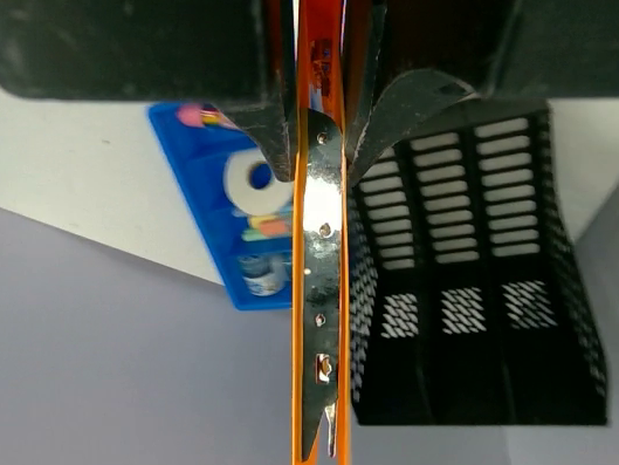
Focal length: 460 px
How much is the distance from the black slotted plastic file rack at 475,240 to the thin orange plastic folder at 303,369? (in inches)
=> 23.6
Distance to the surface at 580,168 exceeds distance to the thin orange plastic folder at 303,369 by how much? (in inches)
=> 18.3
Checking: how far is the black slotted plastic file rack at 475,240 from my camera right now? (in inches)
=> 26.4
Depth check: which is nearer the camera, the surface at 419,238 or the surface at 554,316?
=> surface at 554,316
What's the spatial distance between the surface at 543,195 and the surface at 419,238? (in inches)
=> 6.8
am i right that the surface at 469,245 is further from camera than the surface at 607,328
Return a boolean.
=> true
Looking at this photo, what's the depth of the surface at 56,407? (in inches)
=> 23.6
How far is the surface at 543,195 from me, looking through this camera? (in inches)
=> 23.3
